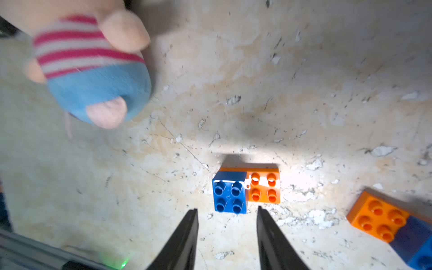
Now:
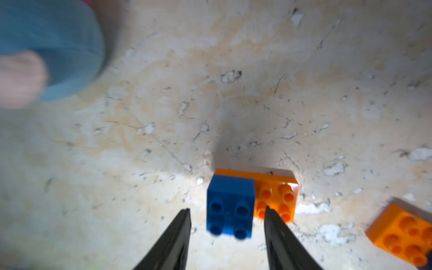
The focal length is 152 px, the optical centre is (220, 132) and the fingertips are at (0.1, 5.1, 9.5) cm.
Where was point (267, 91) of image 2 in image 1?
[259, 109]
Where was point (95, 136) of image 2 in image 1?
[141, 145]
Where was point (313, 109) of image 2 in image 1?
[293, 120]
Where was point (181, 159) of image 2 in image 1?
[200, 160]
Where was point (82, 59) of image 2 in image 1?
[141, 97]
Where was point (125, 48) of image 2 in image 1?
[163, 85]
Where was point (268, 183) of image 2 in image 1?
[259, 174]
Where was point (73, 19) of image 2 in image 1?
[138, 76]
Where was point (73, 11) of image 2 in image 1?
[138, 72]
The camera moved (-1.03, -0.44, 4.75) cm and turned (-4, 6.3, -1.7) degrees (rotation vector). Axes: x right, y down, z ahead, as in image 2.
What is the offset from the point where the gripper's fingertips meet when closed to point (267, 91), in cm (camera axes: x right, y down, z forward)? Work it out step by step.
Match in image 1: (259, 109)
Lens distortion: small
Corrected for the turn = (259, 109) rotated by (4, -6.3, 1.7) degrees = (243, 100)
Disparity in x = 243 - 267 = -24 px
Pixels from centre = 243 - 220 = 23 px
Depth = (focal length * move right - pixels from centre * move ahead) / disparity = (152 * (-1.03) - 23 * 4.75) / (-24) = (-156.56 - 109.25) / (-24) = -265.81 / (-24) = 11.1 cm
Right of the camera: about 3.4 cm
Down from the camera: about -2.8 cm
Offset = (right, down, depth) - fingertips = (3.4, -2.8, 11.1) - (0.1, 5.1, 9.5) = (3.3, -7.9, 1.6) cm
Between the fingers? no
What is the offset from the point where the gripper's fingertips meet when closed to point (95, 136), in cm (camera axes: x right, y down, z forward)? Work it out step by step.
Match in image 1: (141, 145)
Lens distortion: small
Corrected for the turn = (141, 145) rotated by (4, -6.3, 1.7) degrees = (118, 132)
Disparity in x = 118 - 95 = 23 px
Pixels from centre = 118 - 220 = -102 px
Depth = (focal length * move right - pixels from centre * move ahead) / disparity = (152 * (-1.03) - (-102) * 4.75) / 23 = (-156.56 - (-484.5)) / 23 = 327.94 / 23 = 14.3 cm
Right of the camera = (x - centre x) * depth / focal length = (95 - 220) * 14.3 / 152 = -11.8 cm
Down from the camera = (y - centre y) * depth / focal length = (136 - 132) * 14.3 / 152 = 0.4 cm
Offset = (right, down, depth) - fingertips = (-11.8, 0.4, 14.3) - (0.1, 5.1, 9.5) = (-11.9, -4.7, 4.8) cm
Between the fingers? no
